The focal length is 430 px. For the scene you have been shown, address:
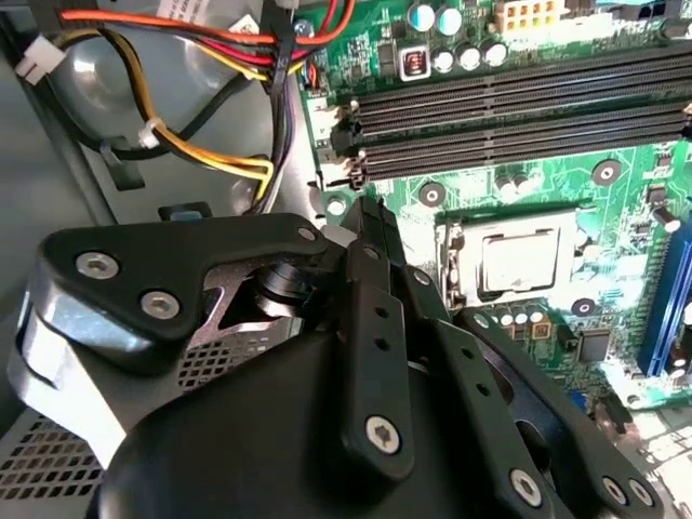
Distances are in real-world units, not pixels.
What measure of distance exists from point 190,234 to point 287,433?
0.05m

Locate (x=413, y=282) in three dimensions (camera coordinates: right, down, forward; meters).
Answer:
(0.020, 0.007, 0.125)

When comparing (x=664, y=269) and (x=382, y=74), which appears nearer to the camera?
(x=382, y=74)

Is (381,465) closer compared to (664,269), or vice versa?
(381,465)

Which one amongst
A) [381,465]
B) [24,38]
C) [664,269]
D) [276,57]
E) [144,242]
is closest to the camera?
[381,465]

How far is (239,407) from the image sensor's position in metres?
0.07

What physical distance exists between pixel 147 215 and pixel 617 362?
0.26 meters

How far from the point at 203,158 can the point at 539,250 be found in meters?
0.15

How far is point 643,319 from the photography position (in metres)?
0.22

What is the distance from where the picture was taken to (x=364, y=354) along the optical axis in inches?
3.09

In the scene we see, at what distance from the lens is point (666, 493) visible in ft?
0.73

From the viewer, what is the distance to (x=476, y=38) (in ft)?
0.51

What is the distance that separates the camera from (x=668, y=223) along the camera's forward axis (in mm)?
179

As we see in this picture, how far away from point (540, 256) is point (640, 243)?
1.90 inches

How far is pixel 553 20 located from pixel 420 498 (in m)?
0.15

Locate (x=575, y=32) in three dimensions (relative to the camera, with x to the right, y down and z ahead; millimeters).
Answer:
(82, -80, 150)

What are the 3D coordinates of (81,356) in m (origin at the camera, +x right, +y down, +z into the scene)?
(-0.041, 0.016, 0.067)

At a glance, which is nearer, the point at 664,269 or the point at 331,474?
the point at 331,474

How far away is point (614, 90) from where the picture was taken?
158mm

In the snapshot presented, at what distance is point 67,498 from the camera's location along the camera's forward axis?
0.342 feet

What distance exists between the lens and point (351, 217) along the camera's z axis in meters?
0.16

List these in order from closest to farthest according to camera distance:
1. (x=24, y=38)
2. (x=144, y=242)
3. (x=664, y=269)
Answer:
1. (x=144, y=242)
2. (x=24, y=38)
3. (x=664, y=269)
